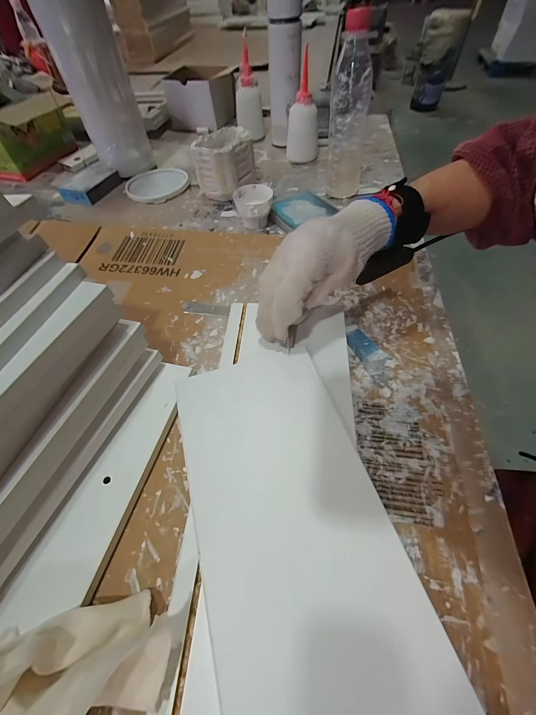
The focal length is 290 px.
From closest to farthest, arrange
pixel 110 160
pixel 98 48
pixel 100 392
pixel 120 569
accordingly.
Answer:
1. pixel 120 569
2. pixel 100 392
3. pixel 98 48
4. pixel 110 160

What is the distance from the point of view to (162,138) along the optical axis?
735 millimetres

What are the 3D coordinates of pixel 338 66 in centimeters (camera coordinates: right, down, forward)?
(10.3, -42.4, 42.8)

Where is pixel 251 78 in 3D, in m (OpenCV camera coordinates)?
(-0.034, -0.593, 0.625)

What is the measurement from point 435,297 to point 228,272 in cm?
28.2

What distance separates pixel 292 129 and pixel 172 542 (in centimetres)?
69.8

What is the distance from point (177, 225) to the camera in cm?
51.4

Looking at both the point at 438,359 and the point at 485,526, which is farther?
the point at 438,359

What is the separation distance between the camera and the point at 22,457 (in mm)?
212

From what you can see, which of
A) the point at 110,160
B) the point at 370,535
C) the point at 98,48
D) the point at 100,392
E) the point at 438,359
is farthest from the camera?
the point at 110,160

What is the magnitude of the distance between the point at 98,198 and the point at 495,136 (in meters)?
0.624

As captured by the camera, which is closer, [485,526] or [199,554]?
[199,554]

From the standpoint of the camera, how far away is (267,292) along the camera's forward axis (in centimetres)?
25.7

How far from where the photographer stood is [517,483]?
33.2 cm

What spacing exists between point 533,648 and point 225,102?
3.289 ft

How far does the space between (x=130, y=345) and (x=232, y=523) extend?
0.181m

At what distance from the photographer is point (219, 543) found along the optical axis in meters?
0.182

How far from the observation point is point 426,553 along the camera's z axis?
0.224 m

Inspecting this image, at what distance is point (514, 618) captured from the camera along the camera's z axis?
20.4 cm

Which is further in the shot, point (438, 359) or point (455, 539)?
point (438, 359)

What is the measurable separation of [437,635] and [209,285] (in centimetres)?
39.2

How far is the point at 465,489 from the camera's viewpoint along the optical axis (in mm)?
250

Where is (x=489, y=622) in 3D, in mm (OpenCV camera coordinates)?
(152, 182, 202)
